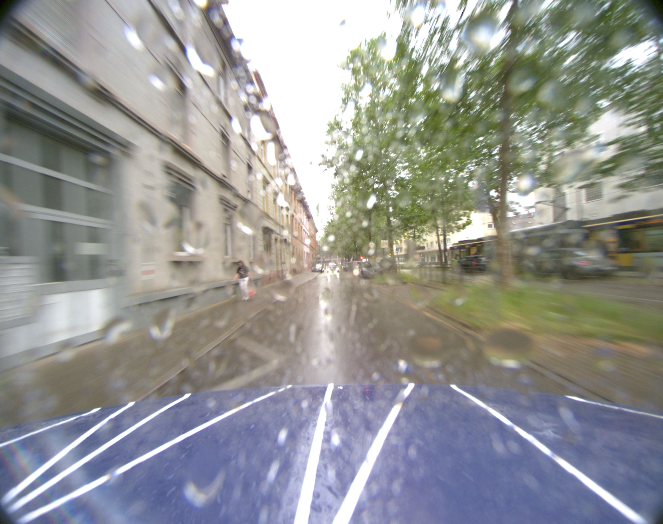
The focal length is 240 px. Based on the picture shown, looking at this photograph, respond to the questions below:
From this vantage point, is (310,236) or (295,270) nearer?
(295,270)

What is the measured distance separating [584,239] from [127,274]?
18.9 m

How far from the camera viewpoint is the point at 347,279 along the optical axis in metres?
20.2

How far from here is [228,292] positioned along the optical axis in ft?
31.3

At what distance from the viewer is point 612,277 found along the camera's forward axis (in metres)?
10.8

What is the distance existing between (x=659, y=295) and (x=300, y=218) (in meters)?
31.9

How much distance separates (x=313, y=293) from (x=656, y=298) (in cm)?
1209

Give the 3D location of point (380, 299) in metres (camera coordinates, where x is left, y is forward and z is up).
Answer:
(-1.98, 9.62, -1.51)

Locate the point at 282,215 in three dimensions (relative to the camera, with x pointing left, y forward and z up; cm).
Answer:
(461, 2232, 435)

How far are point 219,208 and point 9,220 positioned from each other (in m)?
6.21

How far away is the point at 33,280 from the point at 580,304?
918cm

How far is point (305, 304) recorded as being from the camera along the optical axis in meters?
9.55

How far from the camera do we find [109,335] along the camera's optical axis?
4711 mm

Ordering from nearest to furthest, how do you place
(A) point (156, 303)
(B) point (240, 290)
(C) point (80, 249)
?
(C) point (80, 249)
(A) point (156, 303)
(B) point (240, 290)

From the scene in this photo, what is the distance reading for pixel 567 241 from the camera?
15384 millimetres

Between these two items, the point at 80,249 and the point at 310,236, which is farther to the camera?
the point at 310,236

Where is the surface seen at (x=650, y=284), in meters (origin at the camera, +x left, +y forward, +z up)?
(-11.97, 8.95, -0.83)

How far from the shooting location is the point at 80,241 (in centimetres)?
462

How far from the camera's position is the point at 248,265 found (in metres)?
12.3

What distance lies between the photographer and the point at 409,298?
911 centimetres

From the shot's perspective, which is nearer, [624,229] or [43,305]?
[43,305]

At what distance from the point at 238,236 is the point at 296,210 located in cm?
2132

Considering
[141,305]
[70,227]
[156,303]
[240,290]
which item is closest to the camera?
[70,227]
